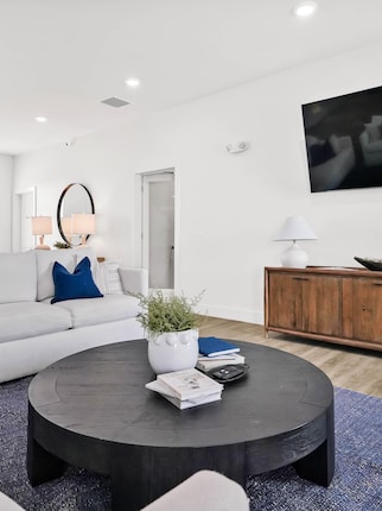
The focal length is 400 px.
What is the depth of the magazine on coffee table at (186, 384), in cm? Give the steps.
Opposite edges: (157, 376), (223, 388)
Real size: about 23.2 cm
Apparent size = sqrt((223 - 157)^2 + (388 - 376)^2) = 67 px
Distance = focal length * real size / apparent size = 400 * 23.2 / 67 = 138.5 cm
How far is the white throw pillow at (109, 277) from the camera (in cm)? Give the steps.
Opposite edges: (107, 261), (112, 294)
Real size: about 29.9 cm
Apparent size = sqrt((112 - 107)^2 + (294 - 261)^2) = 33 px
Distance = focal length * real size / apparent size = 400 * 29.9 / 33 = 362.4 cm
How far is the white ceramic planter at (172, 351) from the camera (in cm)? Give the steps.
Opposite edges: (147, 351), (198, 351)
Real size: about 20.0 cm
Apparent size = 198 - 147 = 51 px
Distance = focal length * real size / apparent size = 400 * 20.0 / 51 = 156.9 cm
